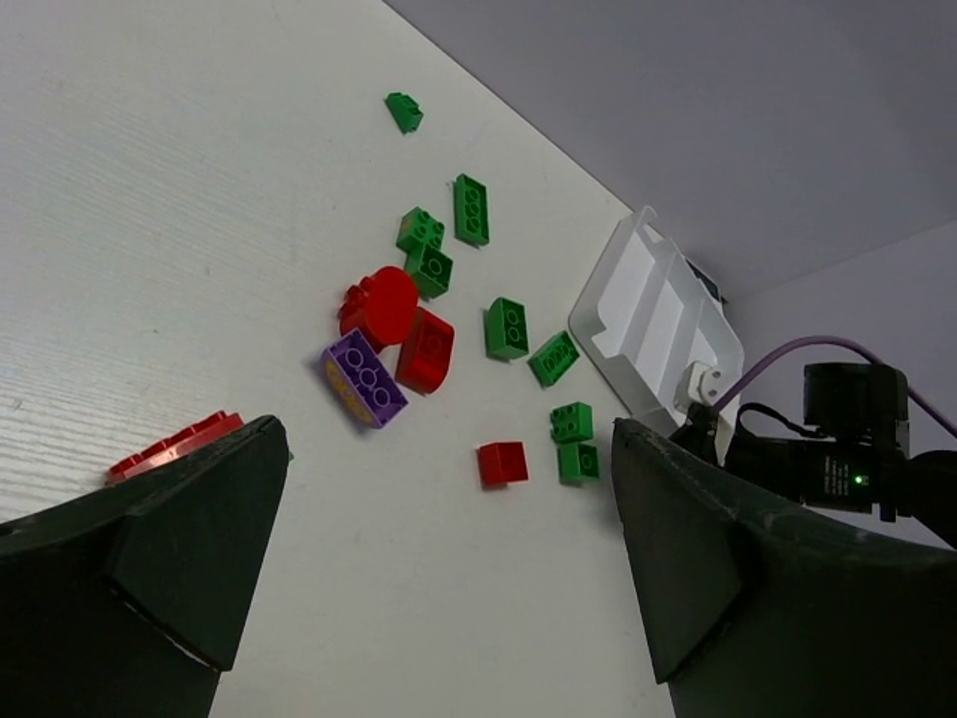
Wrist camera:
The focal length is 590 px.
is a 2 cm opening between the fingers wide enough for the purple brick at (353, 370)? (yes/no) No.
In the picture, would the purple brick at (353, 370) be moved right or left to get to the green brick at (506, 329)? Right.
